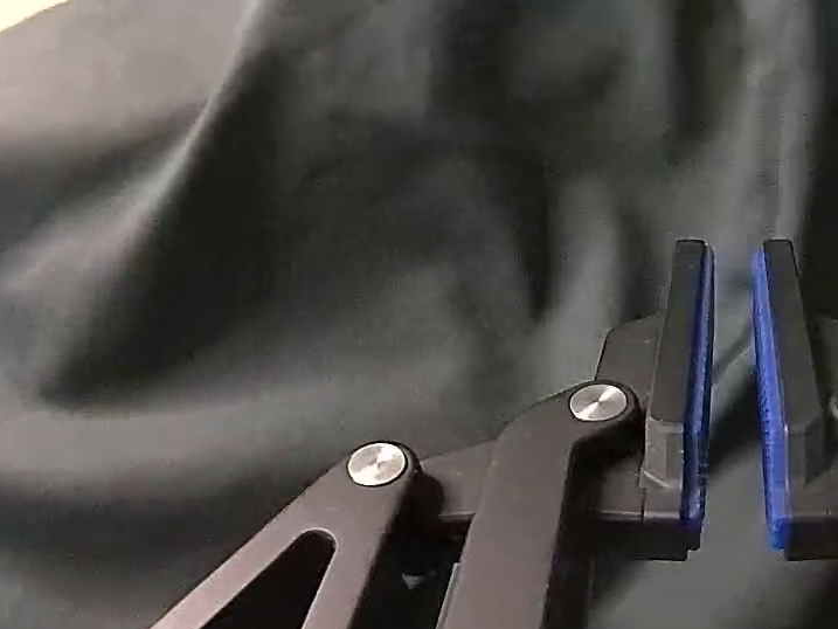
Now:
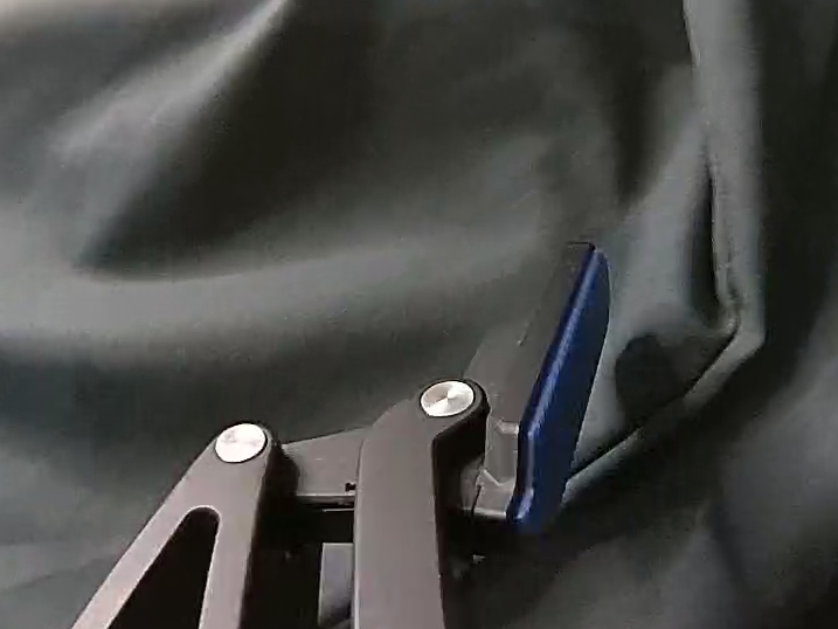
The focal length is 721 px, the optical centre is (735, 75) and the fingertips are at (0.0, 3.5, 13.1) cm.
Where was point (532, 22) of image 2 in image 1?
[431, 153]
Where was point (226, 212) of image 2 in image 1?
[163, 349]
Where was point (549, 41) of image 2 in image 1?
[450, 170]
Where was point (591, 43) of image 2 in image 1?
[493, 169]
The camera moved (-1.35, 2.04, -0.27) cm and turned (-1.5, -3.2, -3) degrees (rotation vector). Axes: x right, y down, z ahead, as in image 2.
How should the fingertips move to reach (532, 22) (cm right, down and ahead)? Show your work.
Match in image 1: (431, 153)
Lens distortion: noticeable, but triangulation still works here
Without the rotation = (431, 153) rotated by (1.5, 3.2, 3) degrees = (475, 118)
Disparity in y = 118 - 22 = 96 px
Pixels from centre = 118 - 75 = 43 px
Depth = (focal length × move down - pixels from centre × move ahead) / disparity = (721 × 2.04 - 43 × (-0.27)) / 96 = (1470.84 - (-11.61)) / 96 = 1482.45 / 96 = 15.4 cm
Right of the camera ≈ -4.5 cm
Down from the camera ≈ -1.2 cm
From the fingertips = (right, down, depth) - fingertips = (-4.5, -1.2, 15.4) - (0.0, 3.5, 13.1) = (-4.5, -4.7, 2.3) cm
Is that point where the fingertips would close? no
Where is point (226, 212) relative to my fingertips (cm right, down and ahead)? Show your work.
Match in image 1: (163, 349)
Lens distortion: too large to triangulate
Depth by eye ≈ 11.3 cm
Right of the camera ≈ -9.9 cm
Down from the camera ≈ 2.7 cm
From the fingertips = (right, down, depth) - fingertips = (-9.9, 2.7, 11.3) - (0.0, 3.5, 13.1) = (-9.9, -0.8, -1.8) cm
Is that point where the fingertips would close? no
